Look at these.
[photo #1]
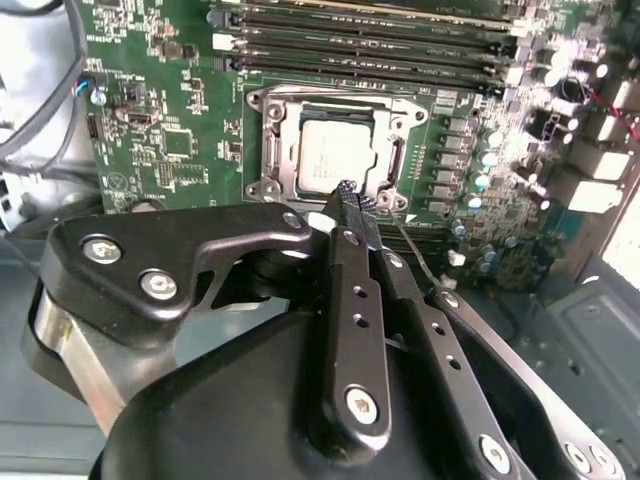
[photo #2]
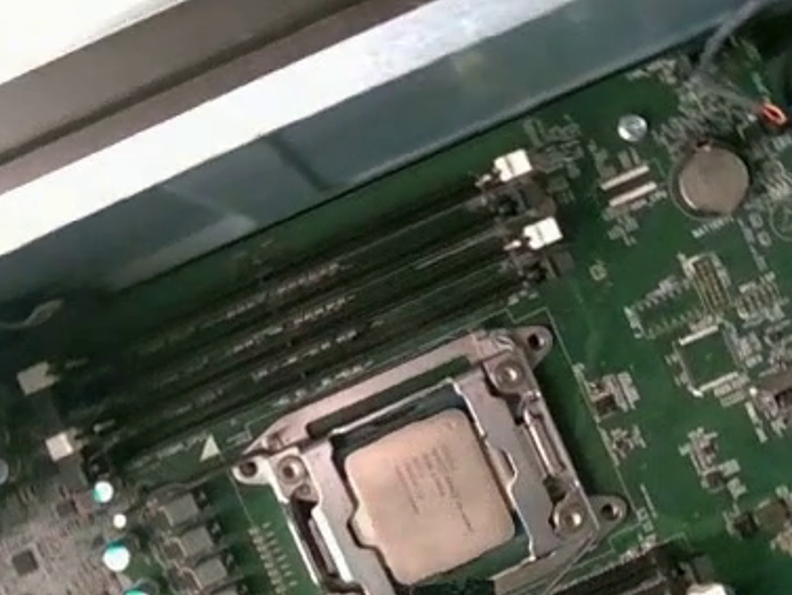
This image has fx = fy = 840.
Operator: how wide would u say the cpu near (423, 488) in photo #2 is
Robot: 4.4cm.
